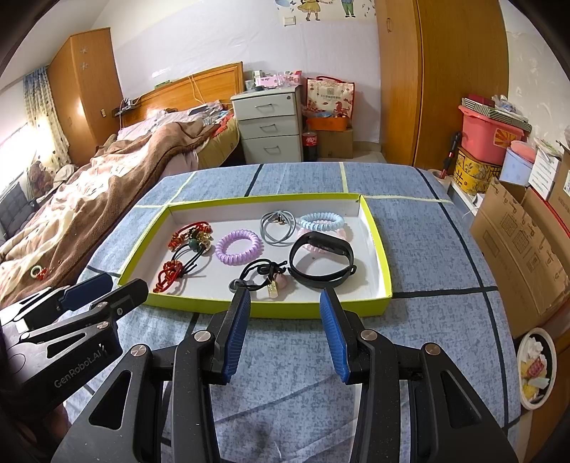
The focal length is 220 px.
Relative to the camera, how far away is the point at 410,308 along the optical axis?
0.174 m

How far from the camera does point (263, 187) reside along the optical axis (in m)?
0.357

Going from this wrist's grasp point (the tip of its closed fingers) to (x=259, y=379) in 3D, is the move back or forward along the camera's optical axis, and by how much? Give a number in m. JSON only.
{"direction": "forward", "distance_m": 0.020}

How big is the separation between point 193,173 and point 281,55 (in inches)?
58.45

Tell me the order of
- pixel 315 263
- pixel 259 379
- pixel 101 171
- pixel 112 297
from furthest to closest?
pixel 101 171 > pixel 315 263 > pixel 259 379 > pixel 112 297

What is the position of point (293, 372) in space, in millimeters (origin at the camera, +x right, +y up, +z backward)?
(8, -106, -151)

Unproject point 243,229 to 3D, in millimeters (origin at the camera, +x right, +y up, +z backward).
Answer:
(-50, 13, -268)

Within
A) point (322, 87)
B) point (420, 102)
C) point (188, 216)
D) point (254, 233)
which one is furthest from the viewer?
point (322, 87)

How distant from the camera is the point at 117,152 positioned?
115.4 cm

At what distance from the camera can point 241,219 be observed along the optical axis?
0.297 metres

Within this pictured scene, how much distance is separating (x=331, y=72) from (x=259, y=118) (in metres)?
0.724

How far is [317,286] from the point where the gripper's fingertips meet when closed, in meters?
0.080

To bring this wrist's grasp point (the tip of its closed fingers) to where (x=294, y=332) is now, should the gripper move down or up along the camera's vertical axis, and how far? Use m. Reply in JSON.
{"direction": "down", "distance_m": 0.044}

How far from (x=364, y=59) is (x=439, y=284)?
5.676 feet

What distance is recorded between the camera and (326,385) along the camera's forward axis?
140mm

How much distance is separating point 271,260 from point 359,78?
1698 millimetres

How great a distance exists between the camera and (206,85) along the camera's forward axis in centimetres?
137.5

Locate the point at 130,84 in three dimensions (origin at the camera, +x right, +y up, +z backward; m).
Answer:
(-1.583, 1.610, -1.415)

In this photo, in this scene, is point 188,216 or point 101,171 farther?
point 101,171

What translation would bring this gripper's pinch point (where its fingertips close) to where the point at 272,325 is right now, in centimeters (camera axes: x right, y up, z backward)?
(-1.1, -4.0, -5.4)

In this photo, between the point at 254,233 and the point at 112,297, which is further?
the point at 254,233

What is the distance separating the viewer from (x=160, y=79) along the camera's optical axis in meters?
1.406

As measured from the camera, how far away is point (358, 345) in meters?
0.075

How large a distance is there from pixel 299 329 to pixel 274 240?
11.2 cm

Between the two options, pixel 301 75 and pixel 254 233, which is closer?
pixel 254 233

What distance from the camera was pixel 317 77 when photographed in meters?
1.276

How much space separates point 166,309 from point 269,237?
0.146 metres
